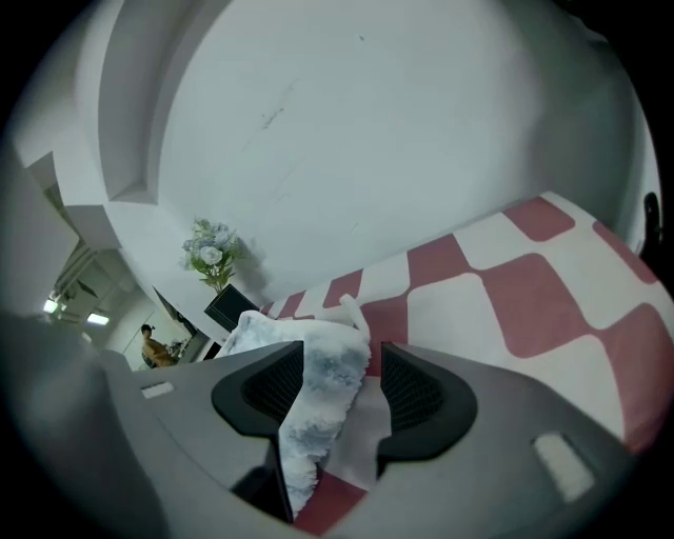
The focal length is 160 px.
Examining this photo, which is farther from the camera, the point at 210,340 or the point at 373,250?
the point at 210,340

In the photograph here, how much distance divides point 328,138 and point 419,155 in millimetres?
132

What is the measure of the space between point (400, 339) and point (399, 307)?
0.115 feet

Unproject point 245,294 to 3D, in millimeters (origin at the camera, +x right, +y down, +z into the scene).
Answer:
(-359, 113, 568)

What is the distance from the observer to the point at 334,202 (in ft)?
0.849

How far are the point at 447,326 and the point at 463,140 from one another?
0.232 metres

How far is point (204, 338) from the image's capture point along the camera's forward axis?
951 mm

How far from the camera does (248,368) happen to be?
63mm

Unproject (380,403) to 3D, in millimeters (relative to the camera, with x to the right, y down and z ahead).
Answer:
(33, 106, 97)

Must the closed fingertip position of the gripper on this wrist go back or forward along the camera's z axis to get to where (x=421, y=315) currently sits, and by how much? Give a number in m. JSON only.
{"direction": "forward", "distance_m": 0.025}

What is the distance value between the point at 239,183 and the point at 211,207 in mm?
146

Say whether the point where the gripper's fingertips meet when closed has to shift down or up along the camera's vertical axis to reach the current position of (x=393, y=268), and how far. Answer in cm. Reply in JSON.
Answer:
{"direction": "up", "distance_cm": 4.8}

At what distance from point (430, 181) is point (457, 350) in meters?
0.214

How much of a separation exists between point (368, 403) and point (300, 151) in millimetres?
323

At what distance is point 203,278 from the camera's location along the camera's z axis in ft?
1.252

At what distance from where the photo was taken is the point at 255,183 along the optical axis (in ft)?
0.891

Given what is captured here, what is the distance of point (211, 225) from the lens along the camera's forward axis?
0.347m

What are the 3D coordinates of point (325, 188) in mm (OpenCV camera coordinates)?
(-19, -126, 247)

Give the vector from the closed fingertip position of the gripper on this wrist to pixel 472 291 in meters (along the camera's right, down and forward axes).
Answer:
(0.124, -0.031, 0.006)

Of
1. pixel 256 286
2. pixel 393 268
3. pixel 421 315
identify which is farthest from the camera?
pixel 256 286

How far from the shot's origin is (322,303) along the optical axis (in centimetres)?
25.6

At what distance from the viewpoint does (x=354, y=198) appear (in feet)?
0.802

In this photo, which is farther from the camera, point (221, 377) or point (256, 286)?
point (256, 286)

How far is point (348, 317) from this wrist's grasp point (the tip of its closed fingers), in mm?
92

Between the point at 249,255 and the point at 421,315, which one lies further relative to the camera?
the point at 249,255

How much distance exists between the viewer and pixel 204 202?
1.101ft

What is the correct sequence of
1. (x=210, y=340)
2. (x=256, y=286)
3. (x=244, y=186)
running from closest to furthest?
1. (x=244, y=186)
2. (x=256, y=286)
3. (x=210, y=340)
